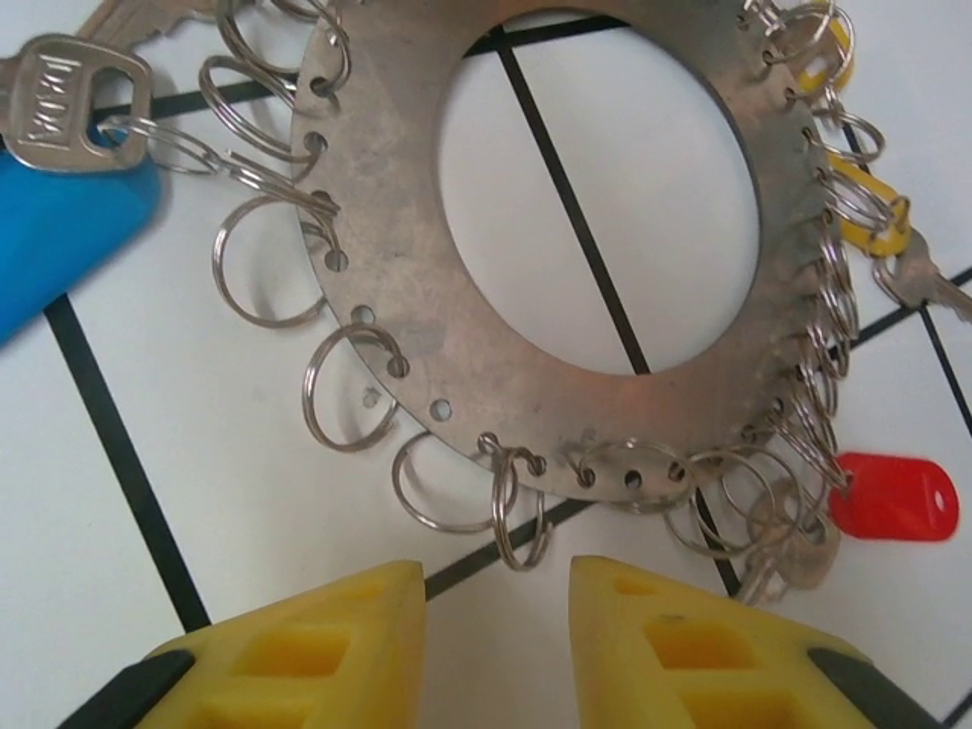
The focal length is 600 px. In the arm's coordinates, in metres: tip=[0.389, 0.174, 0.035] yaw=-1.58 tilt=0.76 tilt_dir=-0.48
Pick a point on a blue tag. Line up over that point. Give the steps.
Blue tag: pixel (66, 224)
Where the gripper would land: (451, 574)
Offset right in the picture ≈ -0.068 m
Offset up in the picture ≈ 0.058 m
Picture right, in the arm's axes = (cos(yaw), sin(yaw)) = (cos(-1.58), sin(-1.58)) = (-0.009, -1.000)
Picture up, in the arm's axes = (-sin(yaw), cos(yaw)) = (1.000, -0.009)
Move = offset right × picture right + offset up × picture up = -0.068 × (-0.009, -1.000) + 0.058 × (1.000, -0.009) = (0.059, 0.067) m
Goal = tip + move = (0.389, 0.174) + (0.059, 0.067) = (0.448, 0.241) m
Length of the move = √(0.059² + 0.067²) = 0.089 m
Lined up already (within 0.02 m)? 0.089 ≥ 0.02, so no
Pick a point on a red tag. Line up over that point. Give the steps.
Red tag: pixel (902, 500)
Where the gripper would land: (451, 574)
Offset right in the picture ≈ 0.119 m
Offset up in the picture ≈ 0.011 m
Picture right, in the arm's axes = (cos(yaw), sin(yaw)) = (cos(-1.58), sin(-1.58)) = (-0.009, -1.000)
Picture up, in the arm's axes = (-sin(yaw), cos(yaw)) = (1.000, -0.009)
Move = offset right × picture right + offset up × picture up = 0.119 × (-0.009, -1.000) + 0.011 × (1.000, -0.009) = (0.010, -0.119) m
Goal = tip + move = (0.389, 0.174) + (0.010, -0.119) = (0.399, 0.055) m
Length of the move = √(0.010² + (-0.119)²) = 0.119 m
Lined up already (within 0.02 m)? 0.119 ≥ 0.02, so no
